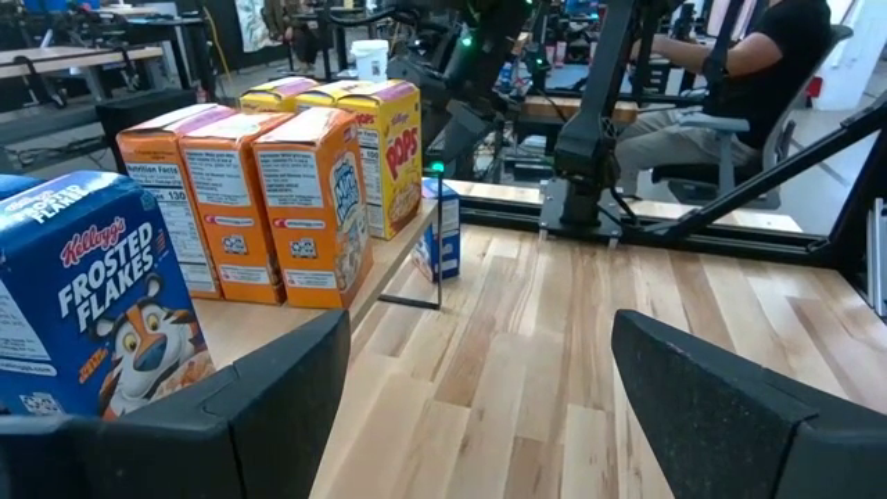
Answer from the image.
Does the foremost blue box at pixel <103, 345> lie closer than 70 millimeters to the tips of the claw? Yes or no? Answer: no
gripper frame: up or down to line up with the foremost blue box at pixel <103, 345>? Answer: down
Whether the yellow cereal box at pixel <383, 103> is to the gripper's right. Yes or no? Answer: no
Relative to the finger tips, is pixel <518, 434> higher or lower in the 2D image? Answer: lower
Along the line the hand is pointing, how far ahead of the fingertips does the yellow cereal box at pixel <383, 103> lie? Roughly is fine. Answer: 27 centimeters
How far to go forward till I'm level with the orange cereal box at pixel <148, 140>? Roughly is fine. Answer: 18 centimeters
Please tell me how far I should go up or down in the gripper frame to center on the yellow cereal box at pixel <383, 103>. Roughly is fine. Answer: 5 centimeters up
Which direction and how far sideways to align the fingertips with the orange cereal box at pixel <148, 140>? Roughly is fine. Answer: 19 centimeters left
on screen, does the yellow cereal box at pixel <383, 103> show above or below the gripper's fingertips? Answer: above
